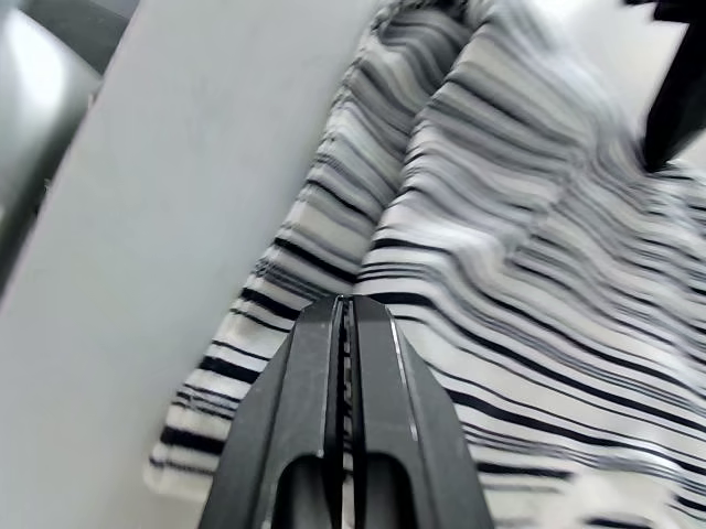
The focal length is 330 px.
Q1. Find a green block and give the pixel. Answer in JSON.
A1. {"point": null}

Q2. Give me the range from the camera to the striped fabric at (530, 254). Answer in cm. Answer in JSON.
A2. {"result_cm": 13.8}

